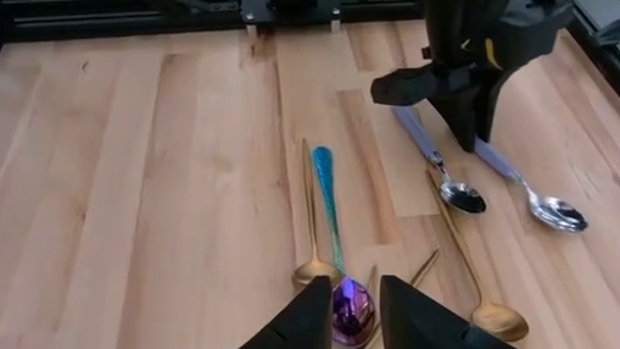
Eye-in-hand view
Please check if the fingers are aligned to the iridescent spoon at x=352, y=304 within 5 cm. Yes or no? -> no
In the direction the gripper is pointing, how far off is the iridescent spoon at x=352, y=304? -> ~15.4 cm
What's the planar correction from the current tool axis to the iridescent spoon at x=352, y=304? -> 1.0 cm to the right, 10.1 cm down
